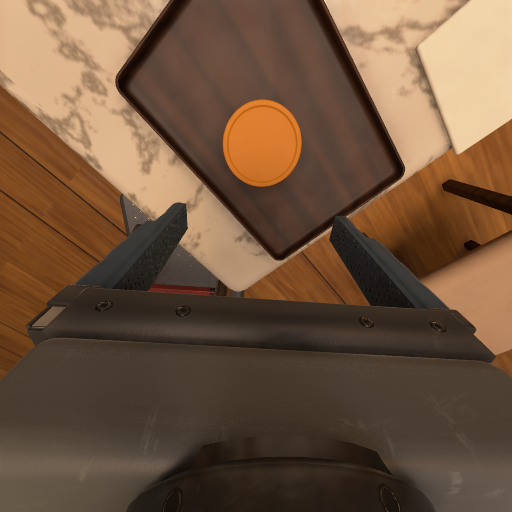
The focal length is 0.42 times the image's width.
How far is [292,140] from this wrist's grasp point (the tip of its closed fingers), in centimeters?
13.3

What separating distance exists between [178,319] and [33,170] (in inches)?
57.77

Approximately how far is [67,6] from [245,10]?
0.670ft

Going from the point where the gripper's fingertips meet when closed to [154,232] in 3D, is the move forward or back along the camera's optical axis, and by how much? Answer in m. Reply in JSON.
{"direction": "back", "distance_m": 0.063}

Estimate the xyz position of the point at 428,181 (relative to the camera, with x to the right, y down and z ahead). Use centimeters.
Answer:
(81.7, -35.3, 109.8)

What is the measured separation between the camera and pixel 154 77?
0.968 feet

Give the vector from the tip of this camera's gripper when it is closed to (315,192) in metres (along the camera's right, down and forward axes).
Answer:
(0.091, -0.071, 0.162)

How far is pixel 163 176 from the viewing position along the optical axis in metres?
0.36

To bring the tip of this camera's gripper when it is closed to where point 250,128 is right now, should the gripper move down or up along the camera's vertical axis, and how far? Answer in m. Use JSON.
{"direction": "up", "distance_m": 0.118}

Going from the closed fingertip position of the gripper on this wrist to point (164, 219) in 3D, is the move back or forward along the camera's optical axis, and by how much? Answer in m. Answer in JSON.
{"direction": "back", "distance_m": 0.045}

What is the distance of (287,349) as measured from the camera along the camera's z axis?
6.6 centimetres

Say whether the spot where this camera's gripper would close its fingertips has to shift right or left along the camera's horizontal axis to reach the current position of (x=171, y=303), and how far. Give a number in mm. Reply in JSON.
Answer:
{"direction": "left", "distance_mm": 31}

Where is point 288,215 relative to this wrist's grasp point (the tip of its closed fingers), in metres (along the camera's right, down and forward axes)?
(0.050, -0.038, 0.181)

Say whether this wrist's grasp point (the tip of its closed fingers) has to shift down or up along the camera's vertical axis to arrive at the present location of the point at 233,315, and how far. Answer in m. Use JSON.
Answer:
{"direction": "down", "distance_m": 0.049}

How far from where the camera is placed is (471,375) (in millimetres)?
60

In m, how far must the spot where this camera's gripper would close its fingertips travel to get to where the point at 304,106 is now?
0.21

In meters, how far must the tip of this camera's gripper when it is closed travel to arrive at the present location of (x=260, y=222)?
0.19

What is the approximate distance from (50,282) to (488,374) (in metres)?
1.84

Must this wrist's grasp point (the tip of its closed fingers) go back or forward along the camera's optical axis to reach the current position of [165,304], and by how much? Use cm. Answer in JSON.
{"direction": "back", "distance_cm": 13.2}

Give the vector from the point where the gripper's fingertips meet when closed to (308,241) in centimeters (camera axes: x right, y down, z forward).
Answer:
(8.5, 0.6, 18.5)
